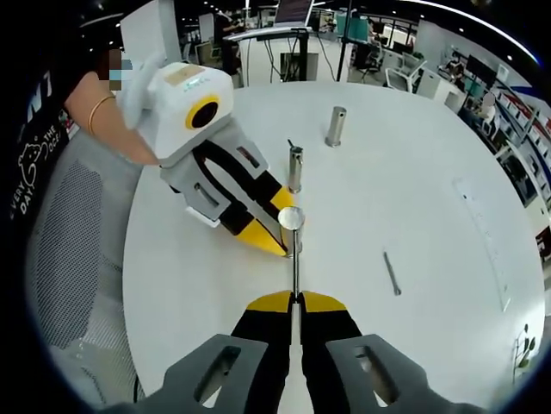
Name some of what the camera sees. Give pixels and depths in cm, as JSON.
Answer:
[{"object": "loose cotter pin", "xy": [392, 272], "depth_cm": 16.9}, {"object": "upright metal pin", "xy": [291, 219], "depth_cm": 13.2}]

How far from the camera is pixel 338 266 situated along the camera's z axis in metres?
0.177

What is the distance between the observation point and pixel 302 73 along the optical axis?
658 mm

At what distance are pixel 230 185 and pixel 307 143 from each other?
0.138 metres

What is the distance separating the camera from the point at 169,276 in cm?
16.6

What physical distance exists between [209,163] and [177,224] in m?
0.106

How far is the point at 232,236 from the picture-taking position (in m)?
0.194

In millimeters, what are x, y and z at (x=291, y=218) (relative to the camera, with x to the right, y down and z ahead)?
(3, 6, 133)

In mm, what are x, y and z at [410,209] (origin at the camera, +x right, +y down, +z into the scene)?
(172, -2, 214)

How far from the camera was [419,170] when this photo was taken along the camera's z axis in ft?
0.843

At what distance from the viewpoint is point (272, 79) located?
4.982 feet

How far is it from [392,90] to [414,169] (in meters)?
0.455

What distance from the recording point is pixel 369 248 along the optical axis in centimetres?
18.7

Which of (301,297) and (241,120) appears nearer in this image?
(301,297)

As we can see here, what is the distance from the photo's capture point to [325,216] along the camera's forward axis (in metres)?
0.209

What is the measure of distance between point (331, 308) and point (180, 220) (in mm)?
203

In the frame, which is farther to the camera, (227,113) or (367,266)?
(367,266)

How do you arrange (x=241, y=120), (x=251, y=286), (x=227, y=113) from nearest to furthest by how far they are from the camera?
(x=227, y=113) → (x=251, y=286) → (x=241, y=120)
